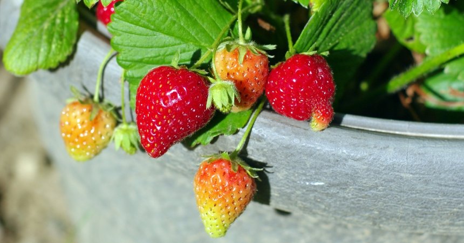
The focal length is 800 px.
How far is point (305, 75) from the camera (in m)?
0.323
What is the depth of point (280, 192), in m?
0.353
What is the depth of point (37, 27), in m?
0.391
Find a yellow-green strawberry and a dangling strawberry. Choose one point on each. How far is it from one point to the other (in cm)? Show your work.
Yellow-green strawberry: at (222, 193), depth ≈ 32.8 cm
Dangling strawberry: at (170, 107), depth ≈ 31.5 cm
Gap in the image plane ≈ 4.1 cm
Depth gap = 32.8 - 31.5 = 1.3 cm
Straight-line distance = sqrt(gap in the image plane^2 + depth gap^2) = sqrt(4.1^2 + 1.3^2) = 4.3 cm
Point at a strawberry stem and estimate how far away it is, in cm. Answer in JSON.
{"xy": [249, 127], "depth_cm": 33.1}
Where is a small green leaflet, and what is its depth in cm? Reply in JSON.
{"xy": [219, 127], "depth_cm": 33.5}
